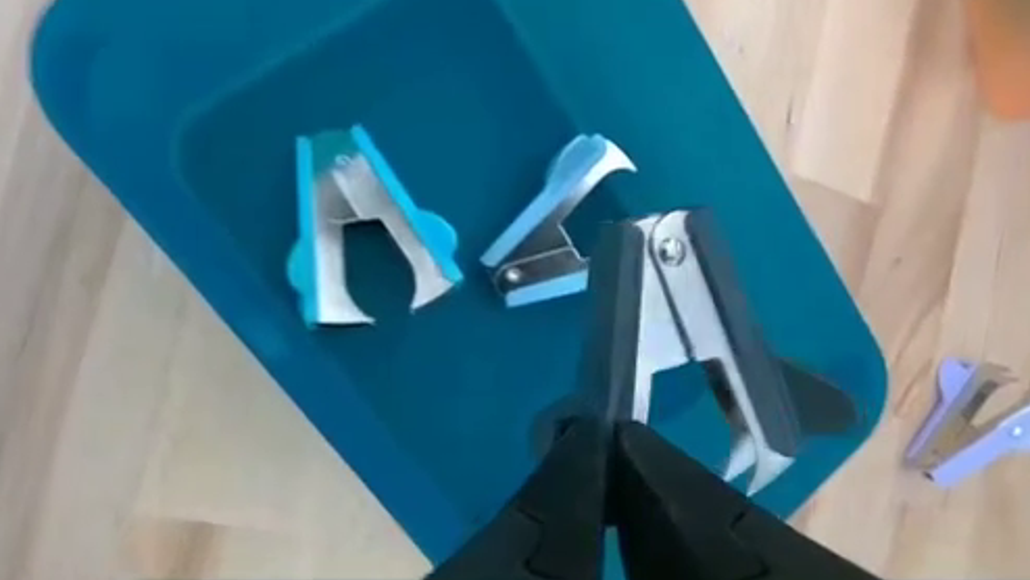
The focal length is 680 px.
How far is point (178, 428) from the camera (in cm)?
18.5
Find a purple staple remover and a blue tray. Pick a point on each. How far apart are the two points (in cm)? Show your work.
Purple staple remover: pixel (955, 447), depth ≈ 26.5 cm
Blue tray: pixel (209, 57), depth ≈ 17.0 cm
Difference across the image ≈ 27.2 cm
Depth difference = 26.5 − 17.0 = 9.5 cm
Distance = √(difference across the image² + depth difference²) = √(27.2² + 9.5²) = 28.8 cm
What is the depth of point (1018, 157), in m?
0.295
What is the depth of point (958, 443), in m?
0.267
